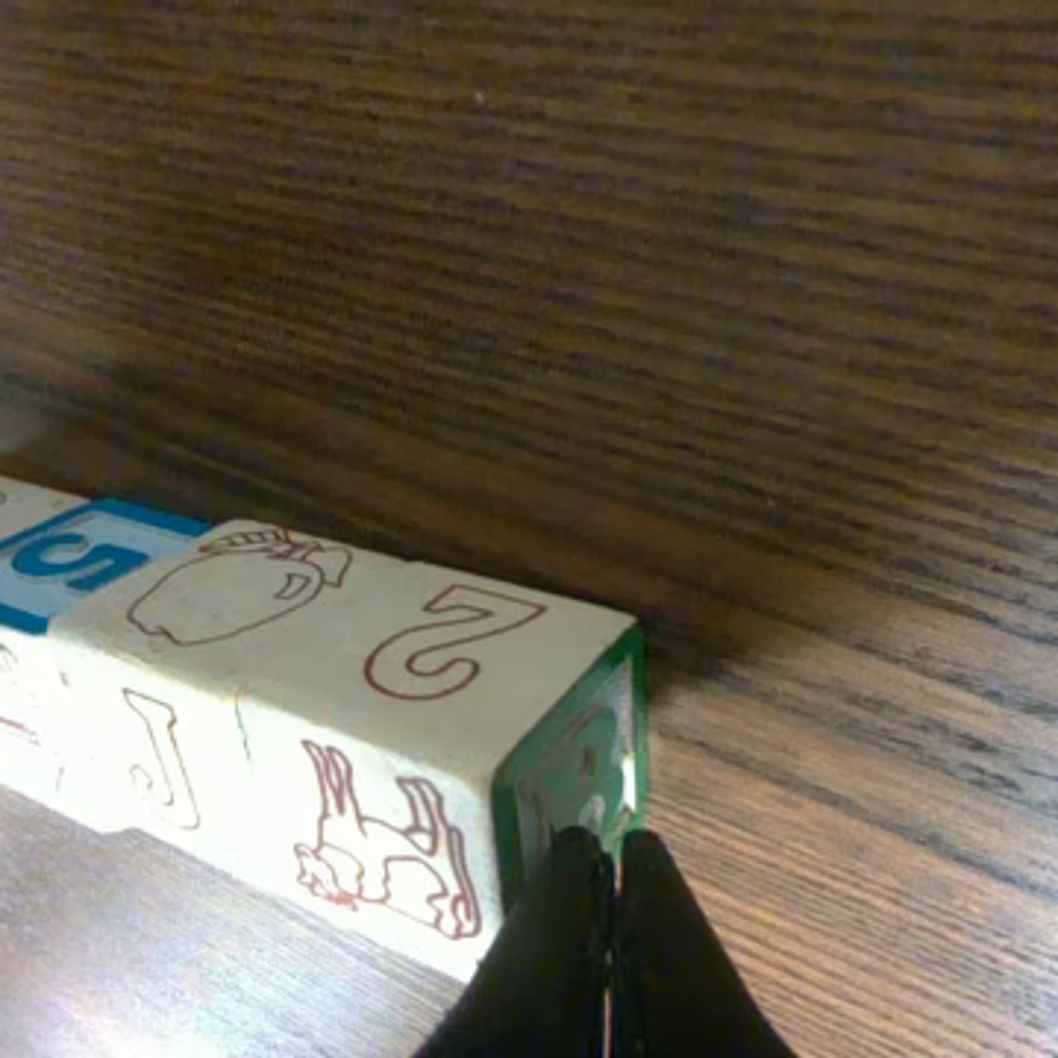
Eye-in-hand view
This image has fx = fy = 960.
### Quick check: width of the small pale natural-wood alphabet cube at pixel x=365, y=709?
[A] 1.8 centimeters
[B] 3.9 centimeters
B

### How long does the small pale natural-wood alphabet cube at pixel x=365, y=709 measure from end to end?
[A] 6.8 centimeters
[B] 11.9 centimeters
A

